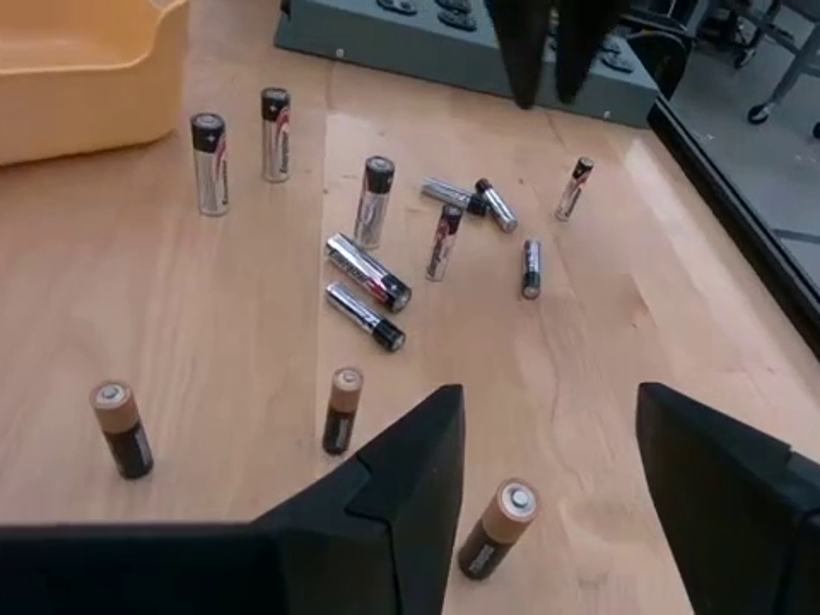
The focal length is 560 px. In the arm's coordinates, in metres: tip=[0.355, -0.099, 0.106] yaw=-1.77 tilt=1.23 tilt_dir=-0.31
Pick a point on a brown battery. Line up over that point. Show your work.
Brown battery: at (497, 525)
Where the gripper would land: (427, 614)
Error right in the picture: about 0.012 m
Error up in the picture: about 0.013 m
Picture right, in the arm's axes = (cos(yaw), sin(yaw)) = (cos(-1.77), sin(-1.77)) = (-0.198, -0.980)
Picture up, in the arm's axes = (-sin(yaw), cos(yaw)) = (0.980, -0.198)
Move = error right * picture right + error up * picture up = 0.012 * (-0.198, -0.980) + 0.013 * (0.980, -0.198) = (0.010, -0.014) m
Target = tip + move = (0.355, -0.099) + (0.010, -0.014) = (0.365, -0.113) m
Distance to move = sqrt(0.010^2 + (-0.014)^2) = 0.017 m
Lined up before moving (within 0.02 m)? 0.017 < 0.02, so yes
